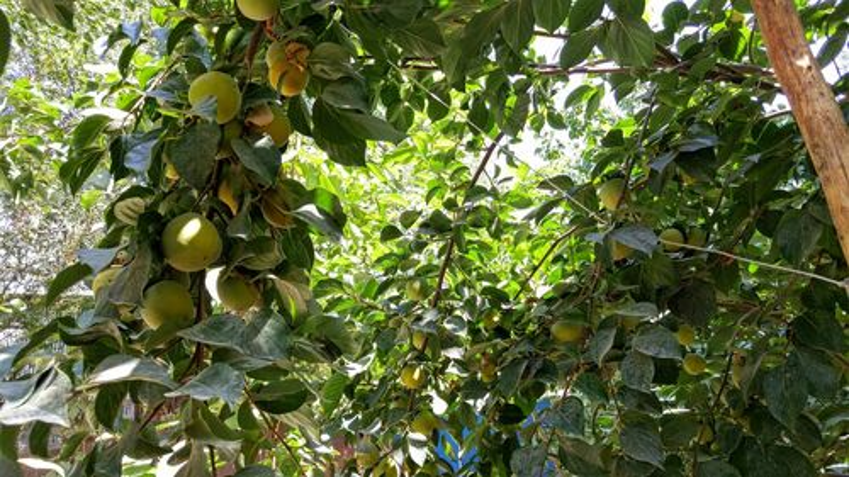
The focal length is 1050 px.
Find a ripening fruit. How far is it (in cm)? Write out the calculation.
Pixel: (191, 243)
Edges: (162, 235), (219, 250)
Span in pixels = √((219 − 162)² + (250 − 235)²) = 59 px
Real span ≈ 6.5 cm
Distance = focal length × real span ÷ span in pixels = 1050 × 6.5 ÷ 59 = 115.7 cm
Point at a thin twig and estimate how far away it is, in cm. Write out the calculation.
Pixel: (450, 240)
Edges: (432, 306), (500, 133)
Span in pixels = √((500 − 432)² + (306 − 133)²) = 186 px
Real span ≈ 39.3 cm
Distance = focal length × real span ÷ span in pixels = 1050 × 39.3 ÷ 186 = 221.9 cm
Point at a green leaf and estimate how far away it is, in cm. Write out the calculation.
Pixel: (129, 370)
Edges: (94, 370), (168, 374)
Span in pixels = √((168 − 94)² + (374 − 370)²) = 74 px
Real span ≈ 7.3 cm
Distance = focal length × real span ÷ span in pixels = 1050 × 7.3 ÷ 74 = 103.6 cm
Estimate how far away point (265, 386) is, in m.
1.206
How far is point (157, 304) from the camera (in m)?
1.143
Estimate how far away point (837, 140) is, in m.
1.188
